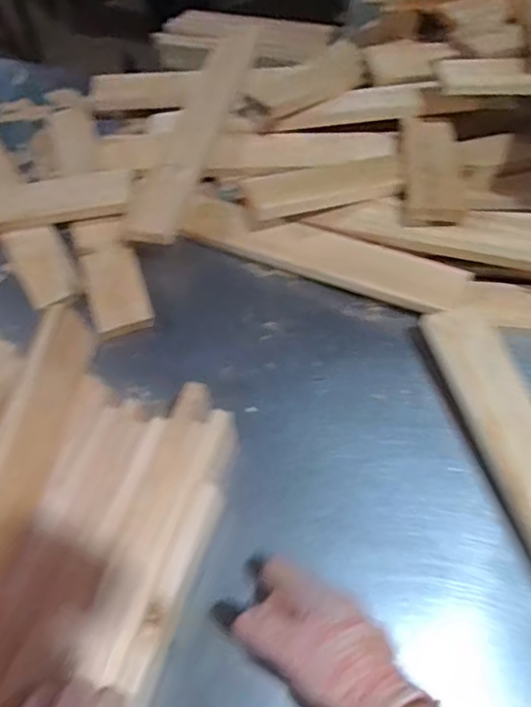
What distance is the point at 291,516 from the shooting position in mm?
599

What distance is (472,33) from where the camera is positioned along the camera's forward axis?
2.704 ft

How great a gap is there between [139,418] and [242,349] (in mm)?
179

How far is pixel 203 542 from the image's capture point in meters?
0.549

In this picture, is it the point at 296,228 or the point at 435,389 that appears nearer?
the point at 435,389

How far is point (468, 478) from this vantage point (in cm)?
60.6

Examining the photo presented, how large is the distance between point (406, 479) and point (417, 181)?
15.70 inches

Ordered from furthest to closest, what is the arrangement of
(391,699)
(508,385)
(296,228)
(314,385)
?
(296,228) → (314,385) → (508,385) → (391,699)

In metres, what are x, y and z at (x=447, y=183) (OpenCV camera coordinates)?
(0.242, -0.226, 0.743)

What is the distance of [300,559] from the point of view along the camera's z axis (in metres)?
0.580

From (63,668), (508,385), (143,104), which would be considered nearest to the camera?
(63,668)

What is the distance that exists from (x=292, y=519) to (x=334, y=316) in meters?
0.273

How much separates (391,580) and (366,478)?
0.353 ft

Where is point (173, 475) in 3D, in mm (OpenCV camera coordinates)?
(-89, 119, 544)

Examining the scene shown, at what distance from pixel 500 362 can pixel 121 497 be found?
431 mm

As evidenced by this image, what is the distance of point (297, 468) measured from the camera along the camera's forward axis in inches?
24.75

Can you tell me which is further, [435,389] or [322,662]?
[435,389]

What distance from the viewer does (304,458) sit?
2.089 ft

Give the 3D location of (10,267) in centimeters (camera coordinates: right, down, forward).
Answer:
(-35.9, -12.1, 78.7)

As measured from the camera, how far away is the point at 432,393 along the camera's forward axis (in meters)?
0.665

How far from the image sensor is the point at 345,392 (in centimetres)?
68.4

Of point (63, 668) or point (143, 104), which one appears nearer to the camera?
point (63, 668)

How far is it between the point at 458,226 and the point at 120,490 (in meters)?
0.543
